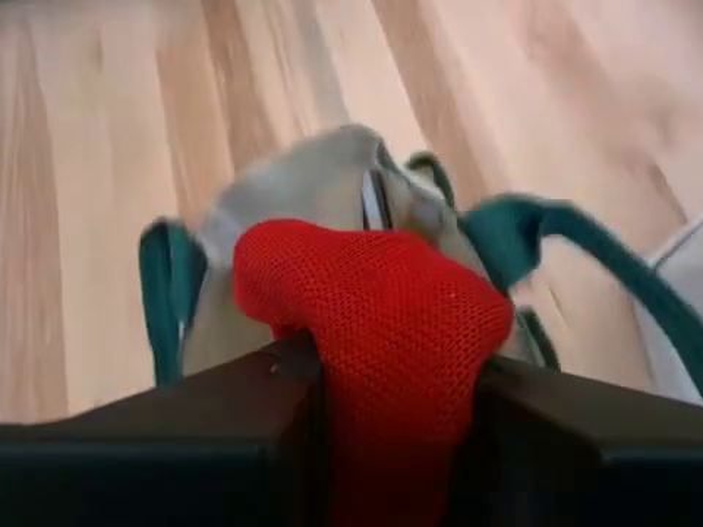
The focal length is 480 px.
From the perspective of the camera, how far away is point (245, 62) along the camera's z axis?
0.362m

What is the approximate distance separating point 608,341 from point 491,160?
0.131 metres

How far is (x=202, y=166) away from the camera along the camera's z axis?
0.333 meters

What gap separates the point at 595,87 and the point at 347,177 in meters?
0.246

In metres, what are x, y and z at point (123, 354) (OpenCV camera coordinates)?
(-0.144, 0.058, 0.289)

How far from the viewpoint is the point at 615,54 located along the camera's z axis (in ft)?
1.126

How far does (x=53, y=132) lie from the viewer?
1.150 feet

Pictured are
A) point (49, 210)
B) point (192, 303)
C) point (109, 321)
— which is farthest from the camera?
point (49, 210)

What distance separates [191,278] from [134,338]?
17.2cm

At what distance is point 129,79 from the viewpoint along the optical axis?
0.364 meters

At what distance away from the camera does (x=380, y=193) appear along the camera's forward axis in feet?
0.588

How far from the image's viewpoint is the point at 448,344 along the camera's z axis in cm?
7.9

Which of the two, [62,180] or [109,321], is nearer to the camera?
[109,321]

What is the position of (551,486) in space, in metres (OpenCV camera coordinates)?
(0.022, 0.024, 0.053)

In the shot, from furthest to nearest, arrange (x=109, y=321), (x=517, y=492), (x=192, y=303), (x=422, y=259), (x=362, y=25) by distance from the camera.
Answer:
(x=362, y=25) > (x=109, y=321) > (x=192, y=303) > (x=422, y=259) > (x=517, y=492)

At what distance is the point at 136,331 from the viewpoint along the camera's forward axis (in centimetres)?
29.4

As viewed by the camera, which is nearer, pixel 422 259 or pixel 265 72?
pixel 422 259

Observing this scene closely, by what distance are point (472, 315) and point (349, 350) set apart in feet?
0.073

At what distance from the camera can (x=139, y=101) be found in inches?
13.99

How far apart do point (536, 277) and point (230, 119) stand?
9.28 inches

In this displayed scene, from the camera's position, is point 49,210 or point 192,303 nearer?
point 192,303

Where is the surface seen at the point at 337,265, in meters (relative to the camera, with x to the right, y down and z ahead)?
(-0.003, 0.000, 0.092)

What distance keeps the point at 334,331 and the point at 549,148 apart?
0.286m
